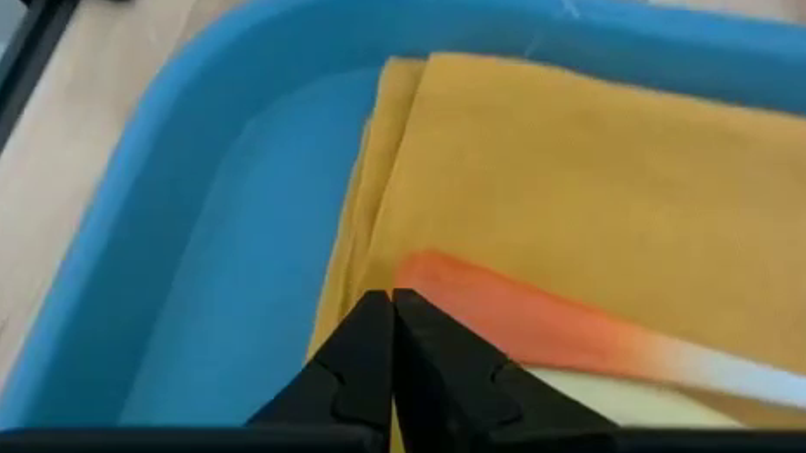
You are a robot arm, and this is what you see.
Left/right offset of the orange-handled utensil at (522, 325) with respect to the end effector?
3.0 cm to the right to line up with the orange-handled utensil at (522, 325).
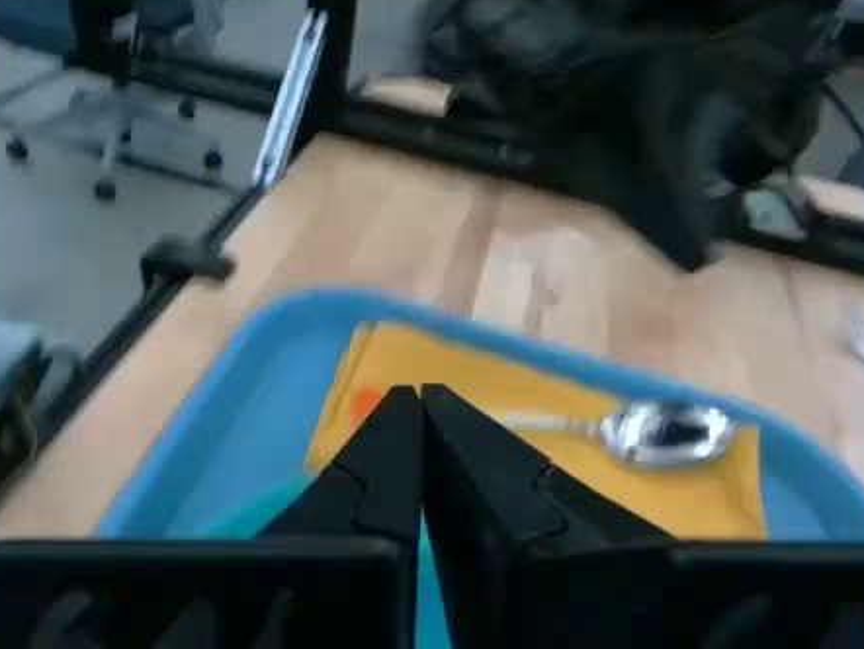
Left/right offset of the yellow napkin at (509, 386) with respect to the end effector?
8.1 cm to the right to line up with the yellow napkin at (509, 386).
